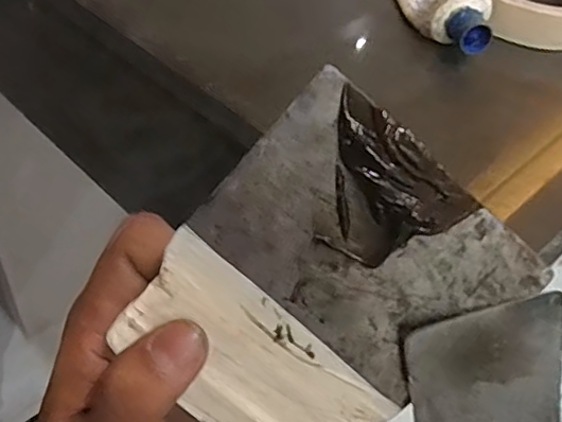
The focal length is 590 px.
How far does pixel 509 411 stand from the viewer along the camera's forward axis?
7.39 inches

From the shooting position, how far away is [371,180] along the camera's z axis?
163mm

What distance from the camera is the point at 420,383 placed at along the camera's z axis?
18.1 cm

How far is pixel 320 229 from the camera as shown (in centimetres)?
17.0

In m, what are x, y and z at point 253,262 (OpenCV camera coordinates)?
(-0.009, 0.015, 0.172)

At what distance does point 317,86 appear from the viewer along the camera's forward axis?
15.7 centimetres

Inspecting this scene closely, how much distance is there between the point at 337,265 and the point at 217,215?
0.123 ft

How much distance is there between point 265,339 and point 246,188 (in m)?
0.05

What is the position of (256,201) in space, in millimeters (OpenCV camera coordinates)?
(-8, -2, 166)

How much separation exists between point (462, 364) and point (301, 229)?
0.06m

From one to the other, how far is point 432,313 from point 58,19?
1.780ft

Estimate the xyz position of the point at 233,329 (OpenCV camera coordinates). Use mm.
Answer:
(-15, 36, 177)

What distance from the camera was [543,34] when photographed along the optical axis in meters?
0.34

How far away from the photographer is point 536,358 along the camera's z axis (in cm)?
18.4

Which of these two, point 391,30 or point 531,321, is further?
point 391,30

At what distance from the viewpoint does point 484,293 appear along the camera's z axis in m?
0.18

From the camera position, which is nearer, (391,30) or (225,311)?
(225,311)

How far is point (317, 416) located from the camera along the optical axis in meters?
0.19

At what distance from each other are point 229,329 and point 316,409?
39 mm

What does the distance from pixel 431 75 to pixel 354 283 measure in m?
0.18
